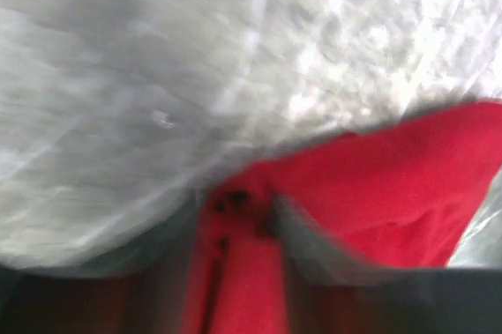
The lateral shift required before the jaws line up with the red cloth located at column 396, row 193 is 8.8cm to the right.
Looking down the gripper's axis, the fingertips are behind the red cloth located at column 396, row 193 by 2.9cm.
